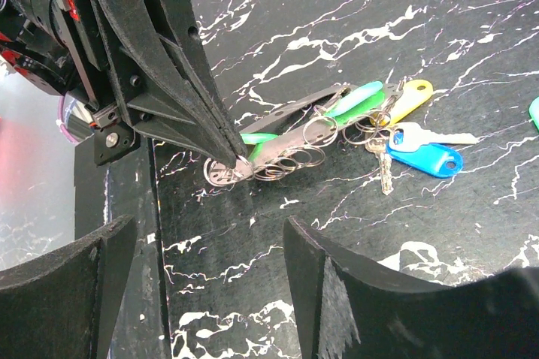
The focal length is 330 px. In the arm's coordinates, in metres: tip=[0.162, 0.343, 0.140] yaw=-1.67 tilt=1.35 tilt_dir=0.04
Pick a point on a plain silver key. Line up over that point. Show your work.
Plain silver key: at (419, 137)
Where the gripper would land: (294, 266)
Gap right in the image ≈ 0.103 m
Gap up in the image ≈ 0.078 m
Image right, in the arm's axes = (cos(yaw), sin(yaw)) = (cos(-1.67), sin(-1.67)) = (-0.099, -0.995)
Image up, in the arm's axes = (-sin(yaw), cos(yaw)) = (0.995, -0.099)
Move = gap right × image right + gap up × image up = 0.103 × (-0.099, -0.995) + 0.078 × (0.995, -0.099) = (0.067, -0.110) m
New position = tip + move = (0.162, 0.343) + (0.067, -0.110) = (0.229, 0.233) m
Length of the move = √(0.067² + (-0.110)²) = 0.129 m
Lined up before moving (within 0.02 m)? 0.129 ≥ 0.02, so no
